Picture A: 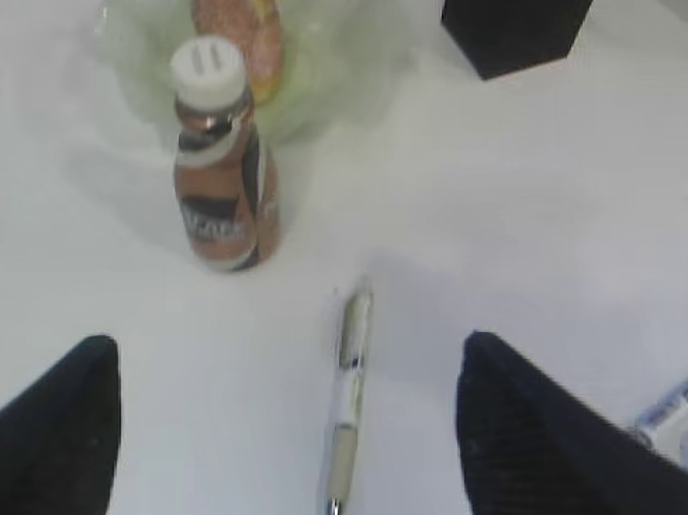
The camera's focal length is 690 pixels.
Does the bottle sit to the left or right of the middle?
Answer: left
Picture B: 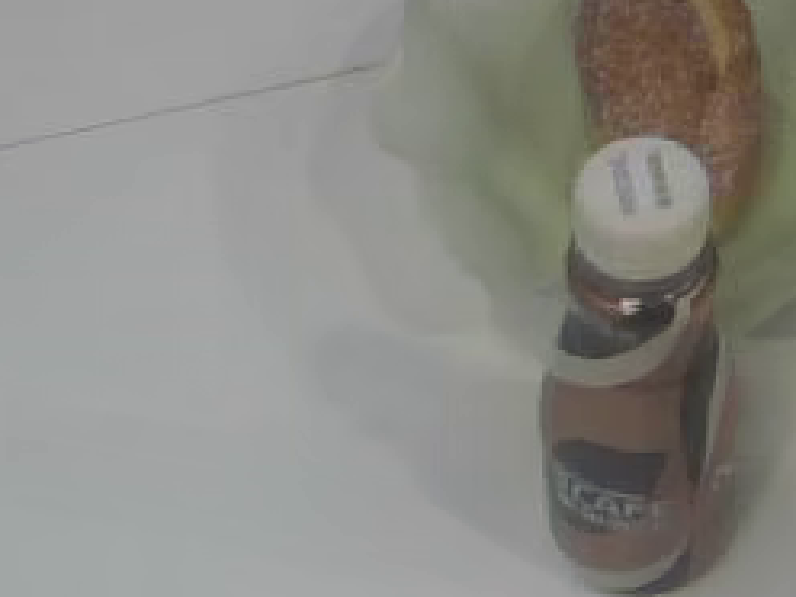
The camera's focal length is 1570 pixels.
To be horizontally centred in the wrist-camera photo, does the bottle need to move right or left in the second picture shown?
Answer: left
